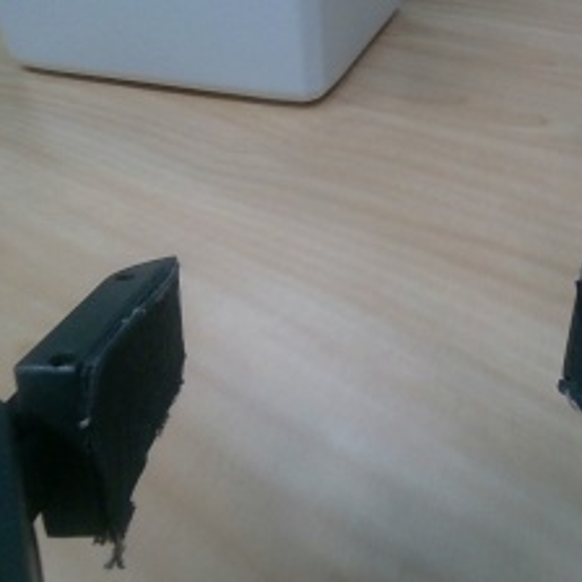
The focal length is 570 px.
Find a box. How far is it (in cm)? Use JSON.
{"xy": [255, 27], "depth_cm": 27.2}
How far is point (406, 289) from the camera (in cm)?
19.8
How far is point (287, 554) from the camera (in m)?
0.138
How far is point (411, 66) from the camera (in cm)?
32.7
